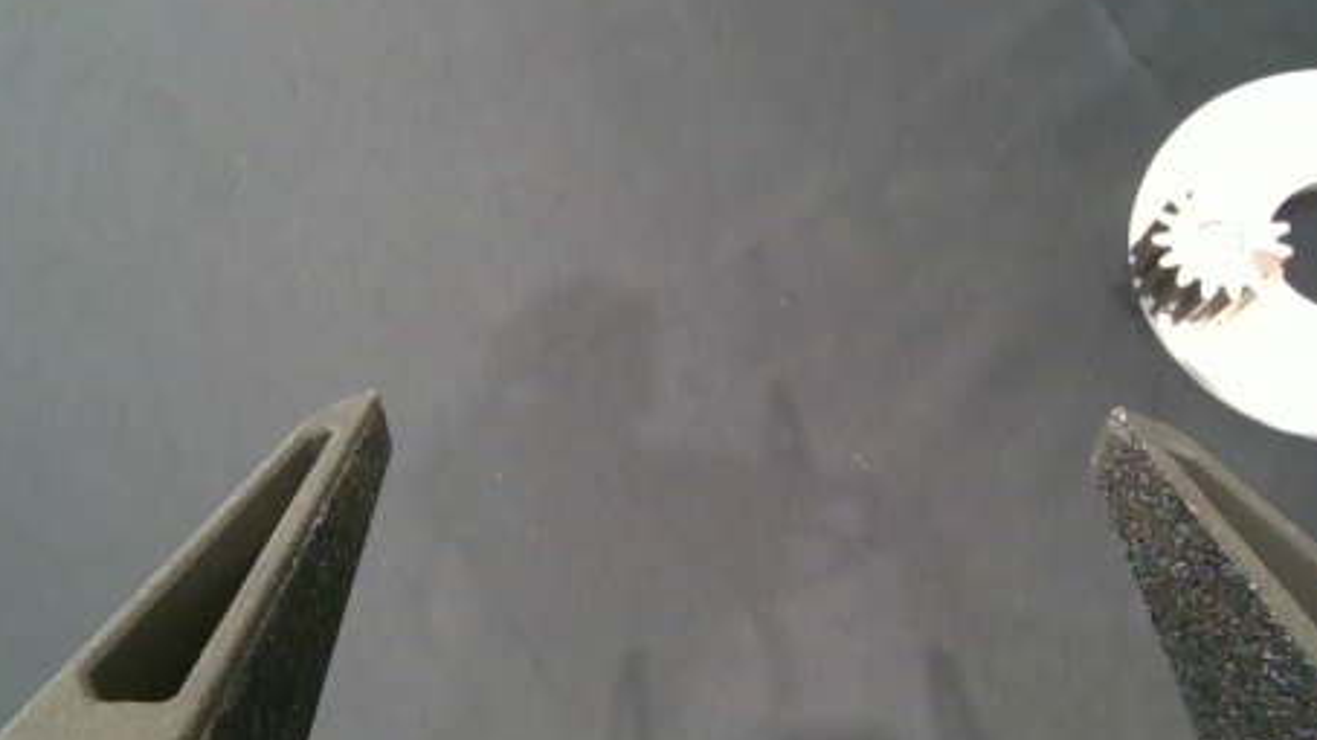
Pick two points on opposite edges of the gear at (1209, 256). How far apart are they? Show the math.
True size ≈ 3.3 cm
Edge pixels: (1191, 319), (1221, 219)
Size in pixels = √((1221 − 1191)² + (319 − 219)²) = 104 px
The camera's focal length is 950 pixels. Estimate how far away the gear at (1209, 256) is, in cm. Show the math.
Distance = focal length × true size / size in pixels = 950 × 3.3 / 104 = 30.1 cm
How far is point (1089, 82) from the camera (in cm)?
35.6
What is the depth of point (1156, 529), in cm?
11.0
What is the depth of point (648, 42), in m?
0.382
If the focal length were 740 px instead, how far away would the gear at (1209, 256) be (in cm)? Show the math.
Distance = focal length × true size / size in pixels = 740 × 3.3 / 104 = 23.5 cm
